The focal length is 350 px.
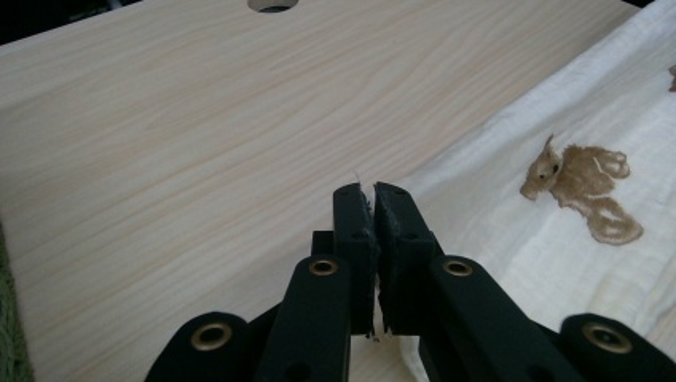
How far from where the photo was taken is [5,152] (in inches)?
8.92

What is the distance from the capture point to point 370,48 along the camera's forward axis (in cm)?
28.6

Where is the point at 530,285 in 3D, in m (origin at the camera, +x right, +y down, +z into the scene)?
(0.094, 0.046, 0.168)

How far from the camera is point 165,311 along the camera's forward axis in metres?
0.165

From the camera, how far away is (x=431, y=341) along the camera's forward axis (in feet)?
0.239

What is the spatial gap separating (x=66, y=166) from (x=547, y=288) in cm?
28.7

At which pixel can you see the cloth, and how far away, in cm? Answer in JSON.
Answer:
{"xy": [510, 239], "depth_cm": 18.1}

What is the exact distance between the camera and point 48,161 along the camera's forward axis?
221mm

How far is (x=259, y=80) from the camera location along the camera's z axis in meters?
0.263

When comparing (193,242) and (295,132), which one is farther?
(295,132)

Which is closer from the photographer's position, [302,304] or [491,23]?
[302,304]

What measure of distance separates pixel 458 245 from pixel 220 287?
4.79 inches

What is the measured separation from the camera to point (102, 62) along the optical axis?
0.280 metres

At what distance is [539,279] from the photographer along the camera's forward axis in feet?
0.558

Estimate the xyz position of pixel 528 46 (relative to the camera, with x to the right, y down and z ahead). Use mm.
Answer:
(157, -119, 283)

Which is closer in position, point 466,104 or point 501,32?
point 466,104

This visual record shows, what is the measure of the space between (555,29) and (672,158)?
0.148 metres

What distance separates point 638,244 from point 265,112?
0.233m
